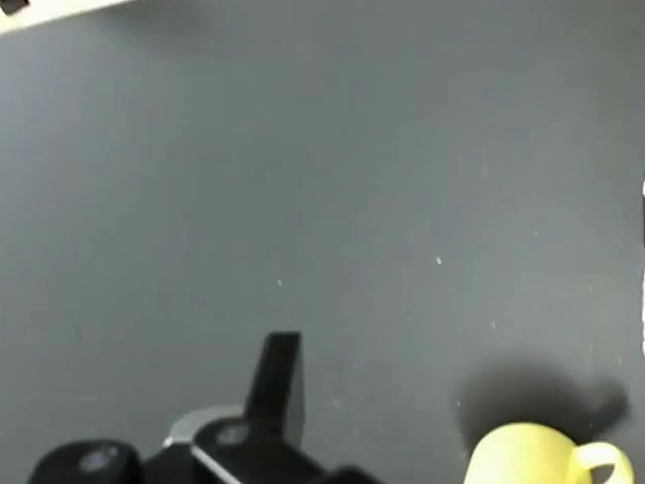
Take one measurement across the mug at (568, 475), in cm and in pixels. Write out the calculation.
True size ~ 11.2 cm
Edge pixels: (463, 482), (632, 471)
Size in pixels = sqrt((632 - 463)**2 + (482 - 471)**2) = 169 px
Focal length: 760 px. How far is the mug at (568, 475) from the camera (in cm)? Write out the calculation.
Depth = focal length * true size / size in pixels = 760 * 11.2 / 169 = 50.4 cm
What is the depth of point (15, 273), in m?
0.63
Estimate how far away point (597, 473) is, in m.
0.56
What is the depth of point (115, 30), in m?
0.52
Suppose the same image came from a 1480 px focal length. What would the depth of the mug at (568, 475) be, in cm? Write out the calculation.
Depth = focal length * true size / size in pixels = 1480 * 11.2 / 169 = 98.1 cm
